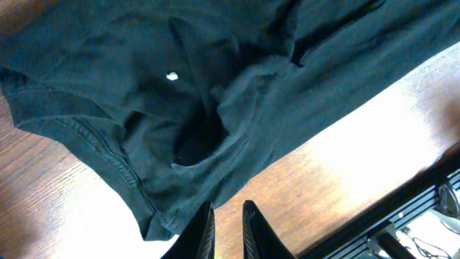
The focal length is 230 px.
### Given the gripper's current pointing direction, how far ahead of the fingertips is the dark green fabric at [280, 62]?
Looks like 11.8 centimetres.

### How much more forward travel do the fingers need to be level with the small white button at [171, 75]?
About 9.9 centimetres.

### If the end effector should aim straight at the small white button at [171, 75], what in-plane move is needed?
Roughly 4.3 centimetres left and 3.3 centimetres up.

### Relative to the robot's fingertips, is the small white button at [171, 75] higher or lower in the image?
In the image, the small white button at [171, 75] appears higher than the robot's fingertips.

